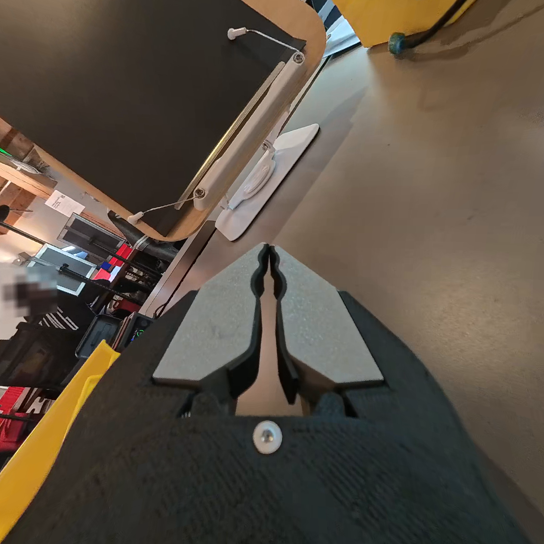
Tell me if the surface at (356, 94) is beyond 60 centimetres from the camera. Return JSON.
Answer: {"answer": false}
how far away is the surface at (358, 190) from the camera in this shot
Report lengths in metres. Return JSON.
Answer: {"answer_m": 0.223}
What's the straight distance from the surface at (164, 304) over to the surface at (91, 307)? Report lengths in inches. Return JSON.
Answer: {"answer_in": 75.5}
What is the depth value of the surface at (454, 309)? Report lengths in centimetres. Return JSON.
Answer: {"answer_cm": 12.1}
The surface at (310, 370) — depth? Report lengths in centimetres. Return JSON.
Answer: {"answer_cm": 6.8}
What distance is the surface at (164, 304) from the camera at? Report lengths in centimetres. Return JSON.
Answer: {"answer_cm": 47.4}
